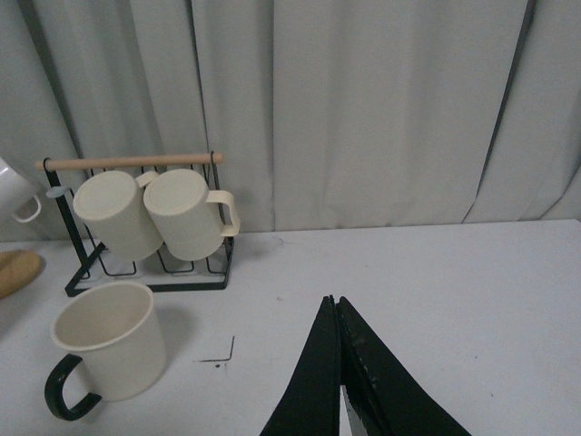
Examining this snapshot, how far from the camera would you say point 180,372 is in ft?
1.289

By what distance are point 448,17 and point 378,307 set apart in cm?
37.8

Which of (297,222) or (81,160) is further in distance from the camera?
(297,222)

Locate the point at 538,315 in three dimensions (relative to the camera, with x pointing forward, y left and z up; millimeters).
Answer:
(455, -315, -119)

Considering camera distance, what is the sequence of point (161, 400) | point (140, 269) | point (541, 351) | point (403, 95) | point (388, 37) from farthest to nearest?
point (140, 269) → point (403, 95) → point (388, 37) → point (541, 351) → point (161, 400)

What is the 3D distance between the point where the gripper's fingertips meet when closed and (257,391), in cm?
31.4

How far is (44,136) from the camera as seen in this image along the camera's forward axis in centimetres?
50.4

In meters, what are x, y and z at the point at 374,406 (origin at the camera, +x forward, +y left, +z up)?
(0.064, -0.015, -0.033)

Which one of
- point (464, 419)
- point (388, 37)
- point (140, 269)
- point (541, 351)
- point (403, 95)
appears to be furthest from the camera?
point (140, 269)

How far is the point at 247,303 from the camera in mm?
486

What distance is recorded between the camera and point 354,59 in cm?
47.1

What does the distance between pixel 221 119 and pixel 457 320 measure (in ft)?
1.339

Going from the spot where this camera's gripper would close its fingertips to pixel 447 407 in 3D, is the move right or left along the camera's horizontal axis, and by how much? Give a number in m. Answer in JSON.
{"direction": "right", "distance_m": 0.146}

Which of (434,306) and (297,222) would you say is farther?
(297,222)

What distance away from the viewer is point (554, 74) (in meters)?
0.482

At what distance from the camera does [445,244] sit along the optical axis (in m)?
0.594

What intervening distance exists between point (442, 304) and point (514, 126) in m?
0.286

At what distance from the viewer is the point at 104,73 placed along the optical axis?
45.6 centimetres

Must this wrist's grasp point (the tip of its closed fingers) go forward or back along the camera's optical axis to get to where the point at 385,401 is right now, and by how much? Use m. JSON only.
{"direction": "back", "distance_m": 0.038}

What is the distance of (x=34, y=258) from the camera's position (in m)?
0.561

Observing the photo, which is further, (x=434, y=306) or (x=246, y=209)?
(x=246, y=209)

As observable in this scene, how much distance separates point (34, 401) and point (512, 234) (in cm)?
70.8

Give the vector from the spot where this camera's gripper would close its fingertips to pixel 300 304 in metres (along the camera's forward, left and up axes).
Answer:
(0.381, -0.004, -0.087)

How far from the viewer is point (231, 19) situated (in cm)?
43.1

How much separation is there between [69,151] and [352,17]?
1.425ft

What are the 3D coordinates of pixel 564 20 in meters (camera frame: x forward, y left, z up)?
(0.446, -0.339, 0.251)

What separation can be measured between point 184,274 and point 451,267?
39.8 cm
